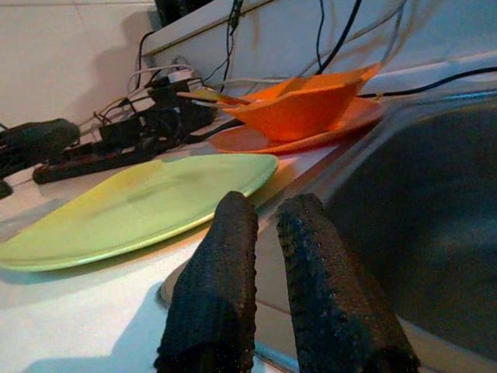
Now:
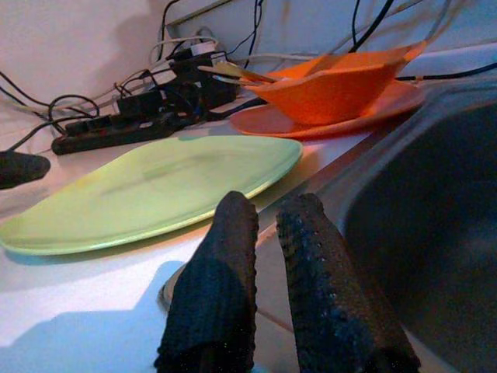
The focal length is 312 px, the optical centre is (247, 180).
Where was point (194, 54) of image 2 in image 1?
[171, 81]
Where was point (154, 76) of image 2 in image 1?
[133, 104]
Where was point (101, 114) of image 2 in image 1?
[82, 142]
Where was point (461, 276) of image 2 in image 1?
[431, 271]
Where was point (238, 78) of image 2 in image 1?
[215, 101]
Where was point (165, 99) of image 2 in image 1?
[144, 125]
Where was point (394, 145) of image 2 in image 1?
[359, 154]
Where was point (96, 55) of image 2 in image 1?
[75, 86]
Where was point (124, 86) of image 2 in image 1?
[104, 115]
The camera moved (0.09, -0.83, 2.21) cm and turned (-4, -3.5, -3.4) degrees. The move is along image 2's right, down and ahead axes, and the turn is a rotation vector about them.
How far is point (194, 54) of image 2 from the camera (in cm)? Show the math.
Same point in image 1: (171, 81)
Lens distortion: small
With the camera's turn undone = (171, 81) rotated by (4, 3.5, 3.4) degrees = (196, 54)
Shift in x = 196 - 194 = 2 px, too small to triangulate
Estimated depth ~ 66.9 cm
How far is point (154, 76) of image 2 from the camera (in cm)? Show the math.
Same point in image 1: (133, 104)
Lens distortion: small
With the camera's turn undone = (133, 104) rotated by (4, 3.5, 3.4) degrees = (157, 76)
Shift in x = 157 - 154 = 3 px, too small to triangulate
Estimated depth ~ 68.0 cm
